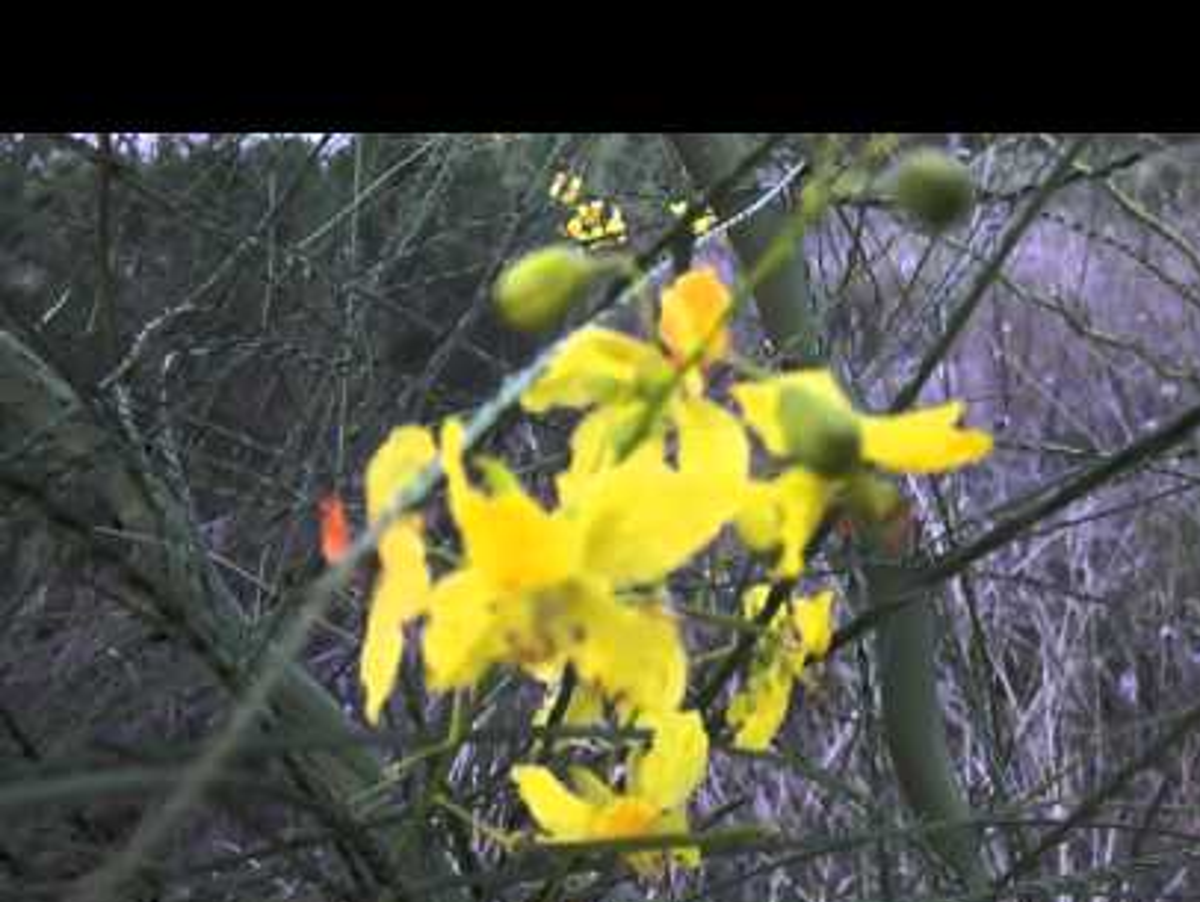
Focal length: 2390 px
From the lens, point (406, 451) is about 18 centimetres away.
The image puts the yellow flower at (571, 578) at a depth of 16 centimetres.
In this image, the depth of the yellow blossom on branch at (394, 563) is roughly 17 centimetres.
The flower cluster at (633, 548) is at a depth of 16 centimetres.
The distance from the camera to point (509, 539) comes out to 16 centimetres.
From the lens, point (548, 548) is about 16 centimetres away.
